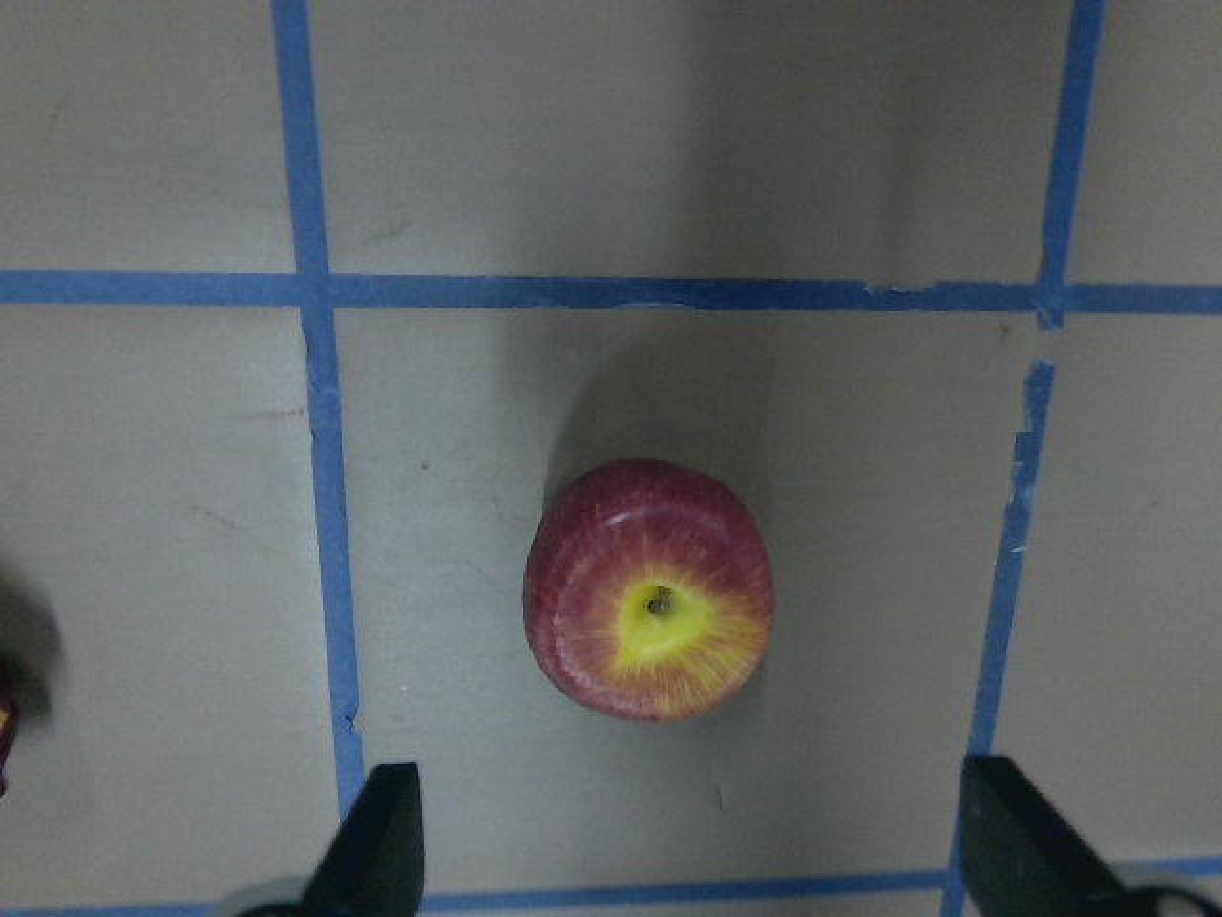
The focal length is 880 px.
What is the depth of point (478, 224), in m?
0.268
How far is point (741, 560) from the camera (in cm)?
25.4
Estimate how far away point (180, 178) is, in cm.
25.6
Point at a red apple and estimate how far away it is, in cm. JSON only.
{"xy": [646, 597], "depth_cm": 24.9}
